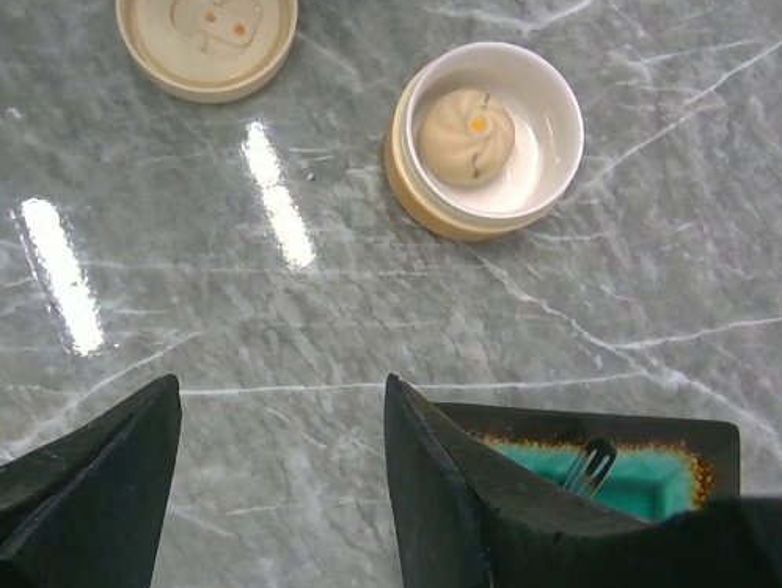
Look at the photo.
Distance, please: fingertips to the lid located at (206, 11). Tell me briefly. Something like 34.7 cm.
Robot self-check: advance 20 cm in gripper direction; still short of the low round container located at (517, 76)? True or false? true
Which way should the end effector shift to line up with the low round container located at (517, 76), left or right? Tell me briefly. Easy: right.
